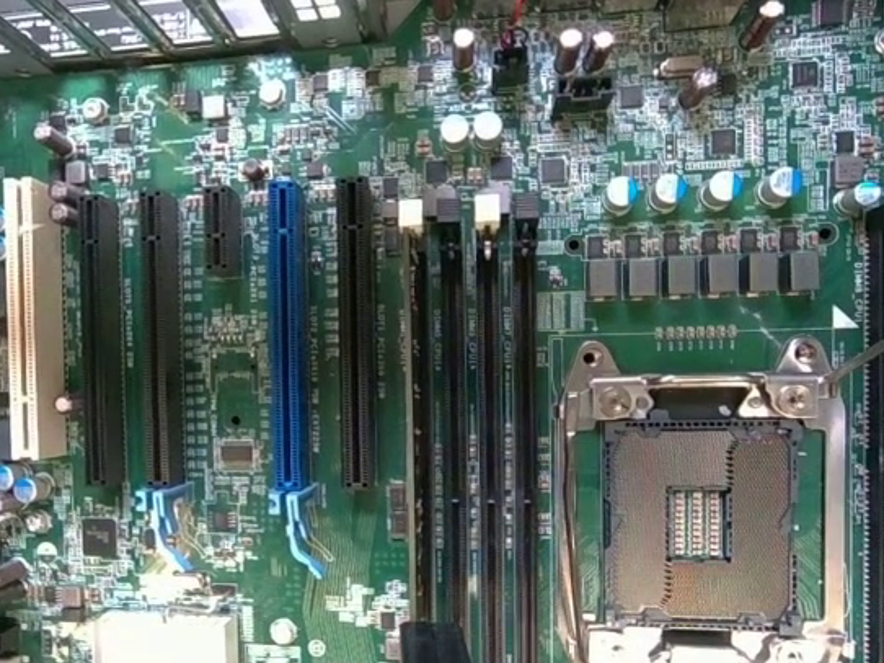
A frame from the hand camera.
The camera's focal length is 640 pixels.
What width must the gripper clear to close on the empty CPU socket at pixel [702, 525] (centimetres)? 4.9 cm
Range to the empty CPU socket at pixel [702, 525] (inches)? It's about 7.1 in away.
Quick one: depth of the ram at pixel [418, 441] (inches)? It's 7.5 in away.
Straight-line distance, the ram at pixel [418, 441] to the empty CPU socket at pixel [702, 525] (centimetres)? Best guess: 8.4 cm.
